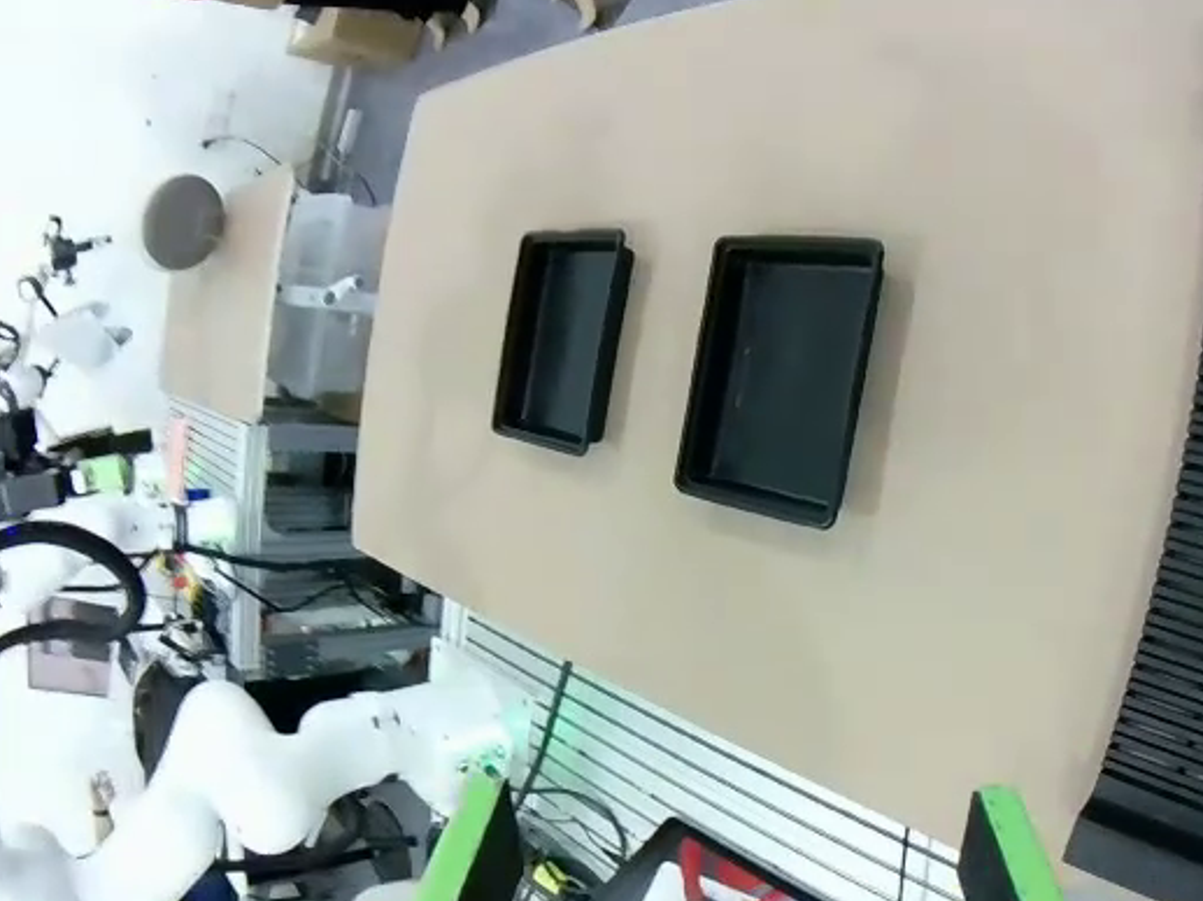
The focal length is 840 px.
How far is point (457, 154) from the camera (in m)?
0.83
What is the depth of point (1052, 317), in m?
0.46
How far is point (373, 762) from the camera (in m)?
0.91
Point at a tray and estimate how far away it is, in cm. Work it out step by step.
Pixel: (792, 303)
Edges: (754, 511), (803, 239)
Span in pixels = sqrt((803 - 754)**2 + (511 - 239)**2) = 276 px
Physical span ~ 19.1 cm
Depth = focal length * physical span / span in pixels = 840 * 19.1 / 276 = 58.1 cm
